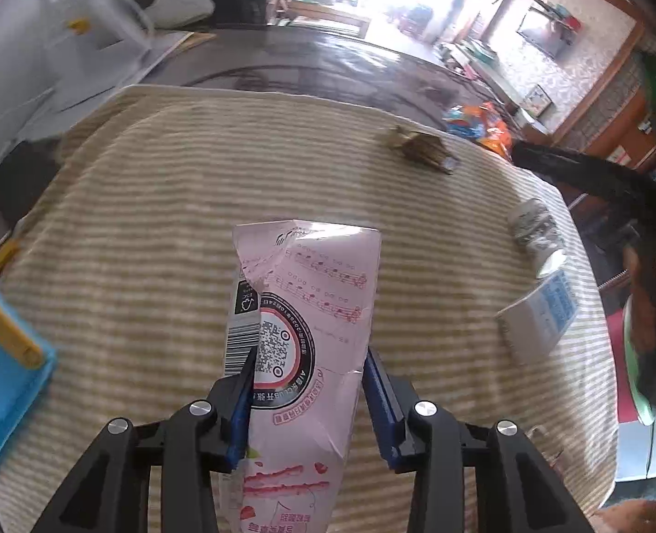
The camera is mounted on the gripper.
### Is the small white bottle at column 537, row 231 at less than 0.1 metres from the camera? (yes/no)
No.

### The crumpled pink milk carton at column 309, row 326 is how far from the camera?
~10 centimetres.

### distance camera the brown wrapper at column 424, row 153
~26 centimetres.

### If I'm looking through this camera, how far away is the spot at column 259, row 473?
~8 centimetres.

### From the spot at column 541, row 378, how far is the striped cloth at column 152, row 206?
~37 centimetres.

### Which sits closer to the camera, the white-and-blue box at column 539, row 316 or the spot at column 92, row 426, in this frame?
The spot at column 92, row 426.

